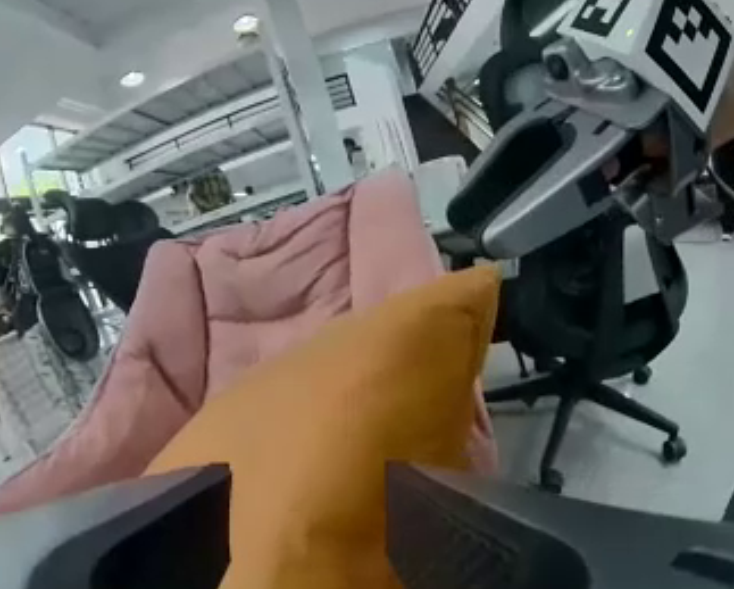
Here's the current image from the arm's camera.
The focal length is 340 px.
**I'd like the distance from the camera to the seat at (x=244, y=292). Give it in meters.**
0.694m or so.

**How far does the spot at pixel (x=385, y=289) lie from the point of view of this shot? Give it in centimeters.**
57.8cm, roughly.

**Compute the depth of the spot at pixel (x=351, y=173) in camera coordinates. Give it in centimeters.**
Its depth is about 237.3cm.

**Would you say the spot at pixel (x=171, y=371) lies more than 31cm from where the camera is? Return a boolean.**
True

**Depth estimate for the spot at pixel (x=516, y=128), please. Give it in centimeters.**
Estimated at 20.8cm.

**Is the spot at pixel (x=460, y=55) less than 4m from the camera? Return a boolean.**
False

